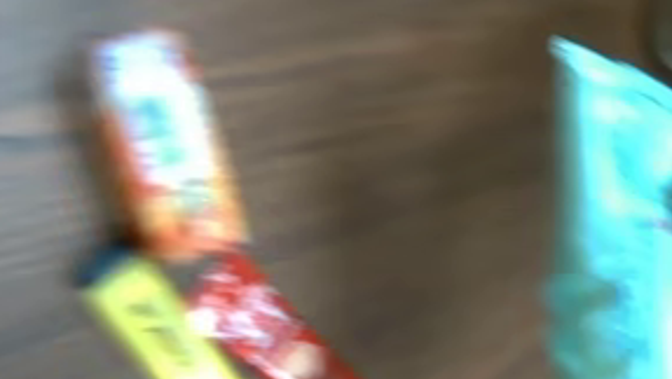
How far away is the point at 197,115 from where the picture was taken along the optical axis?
0.248 meters

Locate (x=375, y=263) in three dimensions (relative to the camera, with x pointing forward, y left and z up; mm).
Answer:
(343, -18, -34)

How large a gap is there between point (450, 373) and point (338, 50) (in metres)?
0.163

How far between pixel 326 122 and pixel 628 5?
0.207m

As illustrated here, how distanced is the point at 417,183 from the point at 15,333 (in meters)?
0.183

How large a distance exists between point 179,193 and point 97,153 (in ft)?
0.175

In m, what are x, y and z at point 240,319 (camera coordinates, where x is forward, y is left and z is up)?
(0.301, 0.038, -0.052)

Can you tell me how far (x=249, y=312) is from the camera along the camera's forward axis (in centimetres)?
30.4

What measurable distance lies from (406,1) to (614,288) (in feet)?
0.614

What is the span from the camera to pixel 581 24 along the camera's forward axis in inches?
16.11

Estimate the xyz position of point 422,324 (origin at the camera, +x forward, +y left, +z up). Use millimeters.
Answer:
(357, -41, -64)

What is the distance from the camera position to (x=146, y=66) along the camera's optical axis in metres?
0.239

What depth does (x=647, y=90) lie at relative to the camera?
224 mm

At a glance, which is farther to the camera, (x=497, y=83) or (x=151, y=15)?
(x=497, y=83)

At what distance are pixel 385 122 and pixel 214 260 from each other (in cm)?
10.0

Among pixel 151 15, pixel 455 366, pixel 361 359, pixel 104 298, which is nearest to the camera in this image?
pixel 104 298

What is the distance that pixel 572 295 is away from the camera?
0.214 m

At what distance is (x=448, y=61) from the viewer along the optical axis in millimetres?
364

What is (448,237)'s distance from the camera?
0.365m

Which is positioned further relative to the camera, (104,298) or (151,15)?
(151,15)

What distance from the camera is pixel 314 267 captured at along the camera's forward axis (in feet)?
1.075

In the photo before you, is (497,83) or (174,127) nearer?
(174,127)

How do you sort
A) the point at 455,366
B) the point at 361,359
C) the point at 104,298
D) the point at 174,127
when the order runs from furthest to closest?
the point at 455,366, the point at 361,359, the point at 104,298, the point at 174,127
